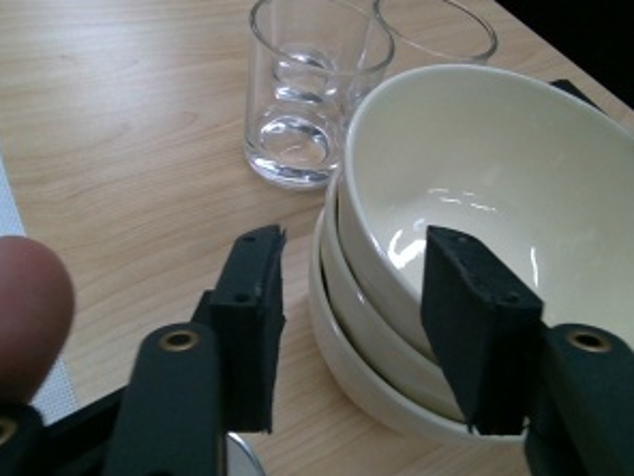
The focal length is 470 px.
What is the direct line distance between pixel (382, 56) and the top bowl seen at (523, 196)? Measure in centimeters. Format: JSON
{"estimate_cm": 10.0}

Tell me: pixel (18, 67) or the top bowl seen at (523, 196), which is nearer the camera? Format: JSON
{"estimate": "top bowl seen at (523, 196)"}

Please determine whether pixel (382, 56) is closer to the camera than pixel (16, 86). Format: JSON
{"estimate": true}

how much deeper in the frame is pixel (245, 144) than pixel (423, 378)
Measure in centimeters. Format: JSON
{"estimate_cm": 14.6}

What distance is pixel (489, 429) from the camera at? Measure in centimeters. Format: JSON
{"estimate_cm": 7.8}

